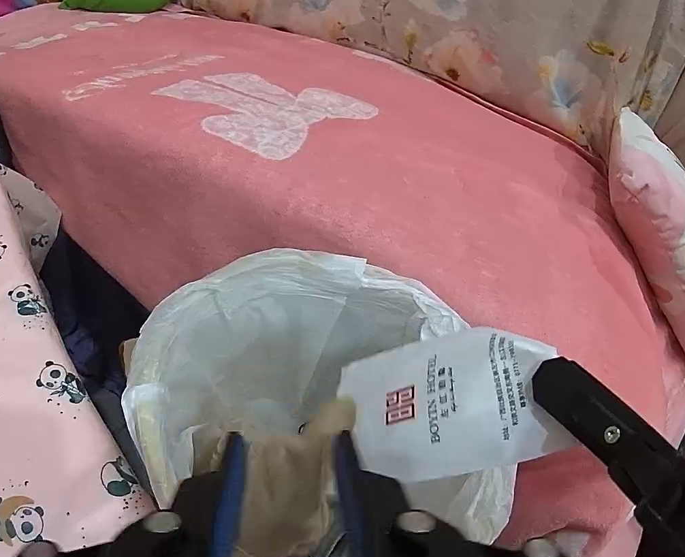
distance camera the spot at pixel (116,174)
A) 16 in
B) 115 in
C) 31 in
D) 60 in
A
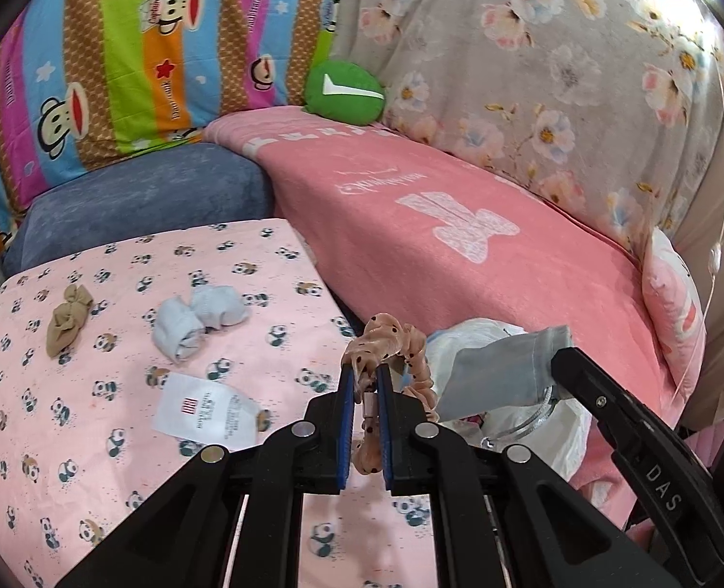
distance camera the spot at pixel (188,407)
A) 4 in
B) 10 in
B
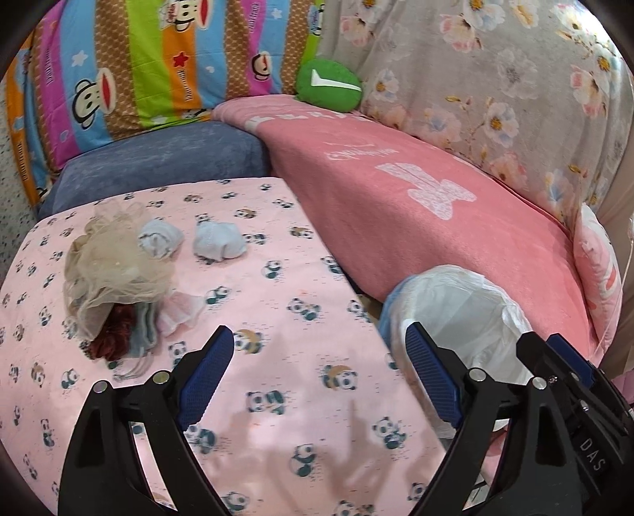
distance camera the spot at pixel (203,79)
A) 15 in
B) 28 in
B
